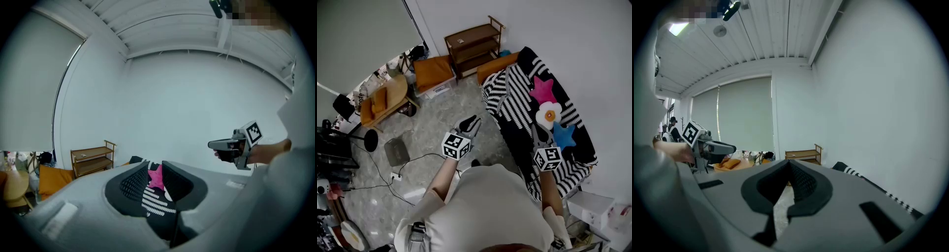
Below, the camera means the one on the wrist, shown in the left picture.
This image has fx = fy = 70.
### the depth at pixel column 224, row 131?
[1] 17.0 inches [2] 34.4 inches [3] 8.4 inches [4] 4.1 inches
2

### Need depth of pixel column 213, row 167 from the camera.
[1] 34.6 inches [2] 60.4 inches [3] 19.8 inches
1

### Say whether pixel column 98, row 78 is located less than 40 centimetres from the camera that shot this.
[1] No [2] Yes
1

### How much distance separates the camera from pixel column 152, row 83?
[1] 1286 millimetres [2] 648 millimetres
1

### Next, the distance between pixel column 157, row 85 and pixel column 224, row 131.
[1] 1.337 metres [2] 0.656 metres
1

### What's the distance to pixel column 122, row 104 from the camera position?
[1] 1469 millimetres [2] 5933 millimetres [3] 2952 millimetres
1

